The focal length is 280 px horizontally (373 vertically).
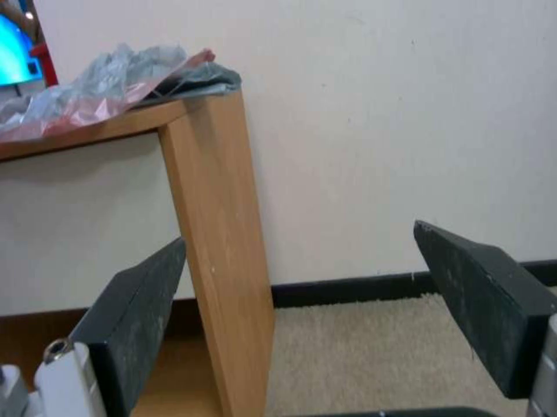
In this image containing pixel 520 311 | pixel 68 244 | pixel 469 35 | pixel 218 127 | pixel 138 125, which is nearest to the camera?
pixel 520 311

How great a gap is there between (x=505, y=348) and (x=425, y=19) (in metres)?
0.611

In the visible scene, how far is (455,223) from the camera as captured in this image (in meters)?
0.675

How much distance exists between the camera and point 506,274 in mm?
85

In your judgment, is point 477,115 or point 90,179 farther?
point 477,115

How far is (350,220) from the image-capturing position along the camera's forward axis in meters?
0.691

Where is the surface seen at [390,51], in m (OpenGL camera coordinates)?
(0.227, 0.242, -0.576)

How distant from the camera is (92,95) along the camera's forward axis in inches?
10.69

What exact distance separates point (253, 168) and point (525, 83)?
57.6cm

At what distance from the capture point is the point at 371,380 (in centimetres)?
58.3

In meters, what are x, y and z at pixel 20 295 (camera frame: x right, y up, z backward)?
(-0.335, -0.085, -0.366)

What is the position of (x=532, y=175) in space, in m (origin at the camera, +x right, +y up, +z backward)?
(0.568, 0.057, -0.630)

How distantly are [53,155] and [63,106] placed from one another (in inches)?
1.94

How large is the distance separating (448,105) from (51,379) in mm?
703

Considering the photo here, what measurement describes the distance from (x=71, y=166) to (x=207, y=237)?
0.152 meters

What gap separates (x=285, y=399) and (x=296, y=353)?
9.6 cm

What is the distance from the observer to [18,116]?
266 millimetres

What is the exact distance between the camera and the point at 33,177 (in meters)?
0.306

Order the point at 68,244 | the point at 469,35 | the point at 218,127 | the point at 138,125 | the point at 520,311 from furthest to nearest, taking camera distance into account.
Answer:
the point at 469,35
the point at 218,127
the point at 68,244
the point at 138,125
the point at 520,311

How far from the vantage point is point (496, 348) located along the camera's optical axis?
0.082 metres

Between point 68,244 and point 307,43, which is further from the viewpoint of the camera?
point 307,43

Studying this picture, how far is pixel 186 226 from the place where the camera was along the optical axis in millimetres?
305

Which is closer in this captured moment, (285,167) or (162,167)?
(162,167)
